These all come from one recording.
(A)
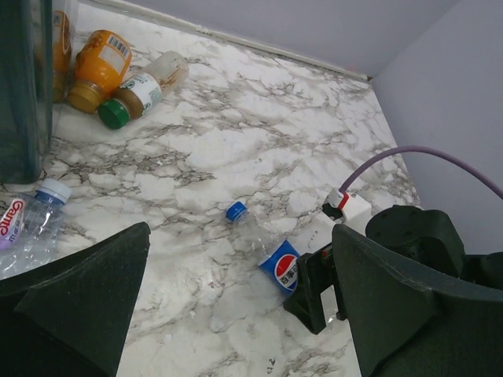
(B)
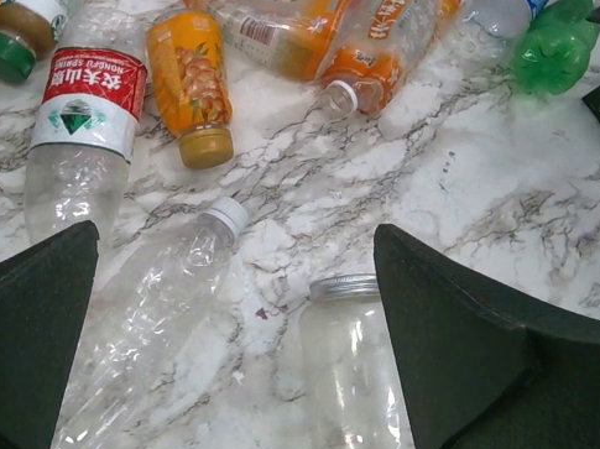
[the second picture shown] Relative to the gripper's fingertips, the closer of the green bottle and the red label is the red label.
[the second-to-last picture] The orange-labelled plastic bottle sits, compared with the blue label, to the left in the photo.
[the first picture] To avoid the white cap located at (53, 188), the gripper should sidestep right.
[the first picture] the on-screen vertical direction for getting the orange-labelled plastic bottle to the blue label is down
